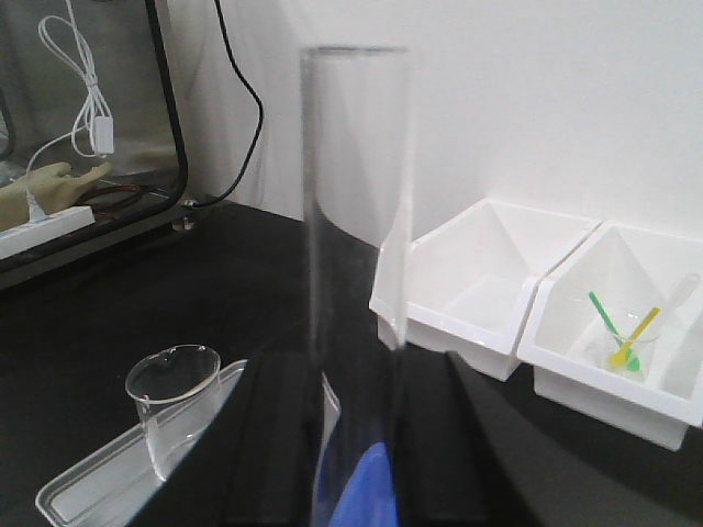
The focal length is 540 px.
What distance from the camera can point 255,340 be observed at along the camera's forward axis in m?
0.70

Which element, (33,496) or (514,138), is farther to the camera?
(514,138)

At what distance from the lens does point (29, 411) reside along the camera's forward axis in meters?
0.59

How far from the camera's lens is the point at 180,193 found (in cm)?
97.0

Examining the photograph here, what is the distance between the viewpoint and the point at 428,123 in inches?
30.20

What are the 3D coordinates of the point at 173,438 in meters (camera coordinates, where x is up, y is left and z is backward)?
(-0.159, 0.146, -0.448)

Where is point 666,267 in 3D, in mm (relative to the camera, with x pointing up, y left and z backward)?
(-24, -355, -613)

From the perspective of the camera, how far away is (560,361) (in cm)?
49.9

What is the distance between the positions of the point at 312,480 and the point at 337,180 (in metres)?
0.05

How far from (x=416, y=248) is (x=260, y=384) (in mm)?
531

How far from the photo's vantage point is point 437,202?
801 mm

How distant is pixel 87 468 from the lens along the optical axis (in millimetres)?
514

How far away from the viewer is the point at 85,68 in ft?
2.73

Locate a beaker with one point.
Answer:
(171, 394)

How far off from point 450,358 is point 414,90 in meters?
0.69

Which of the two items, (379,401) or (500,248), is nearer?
(379,401)

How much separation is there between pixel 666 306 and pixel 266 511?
0.67 meters
